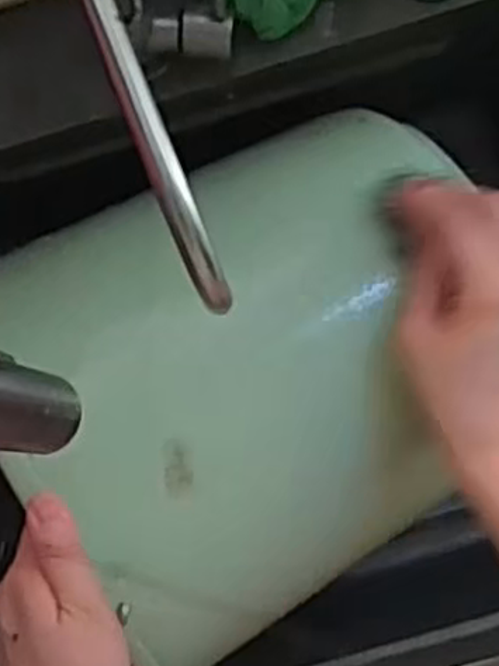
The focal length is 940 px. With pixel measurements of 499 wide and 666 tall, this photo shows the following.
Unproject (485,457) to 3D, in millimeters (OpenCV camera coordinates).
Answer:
(109, 58, 428)

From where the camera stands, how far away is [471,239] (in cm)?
44.7

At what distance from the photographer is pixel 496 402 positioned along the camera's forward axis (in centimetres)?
43.2

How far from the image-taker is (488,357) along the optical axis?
43.3cm

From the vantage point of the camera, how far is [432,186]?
1.563 feet

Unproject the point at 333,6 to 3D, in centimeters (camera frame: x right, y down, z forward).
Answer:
(4.7, -17.8, 53.2)

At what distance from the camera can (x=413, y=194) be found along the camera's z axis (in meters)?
0.474

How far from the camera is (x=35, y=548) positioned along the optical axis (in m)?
0.417

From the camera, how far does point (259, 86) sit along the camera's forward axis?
1.821 feet

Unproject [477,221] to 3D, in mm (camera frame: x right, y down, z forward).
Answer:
(109, -52, 451)

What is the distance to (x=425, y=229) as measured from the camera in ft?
1.527

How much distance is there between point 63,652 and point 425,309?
0.231 meters

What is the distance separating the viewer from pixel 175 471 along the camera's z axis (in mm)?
456
